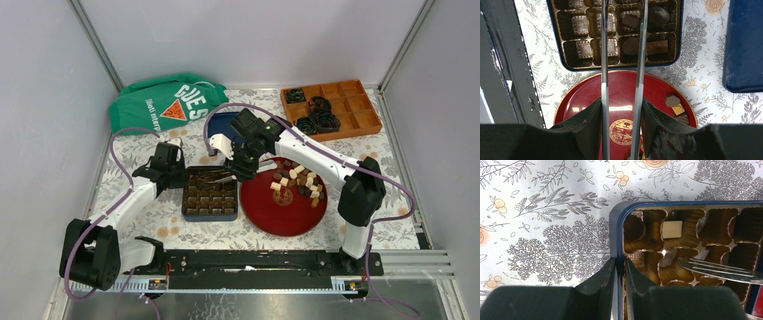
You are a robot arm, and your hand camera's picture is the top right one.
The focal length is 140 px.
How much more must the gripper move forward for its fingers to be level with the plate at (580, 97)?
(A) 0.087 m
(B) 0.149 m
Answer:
(A)
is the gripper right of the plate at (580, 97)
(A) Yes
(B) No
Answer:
(A)
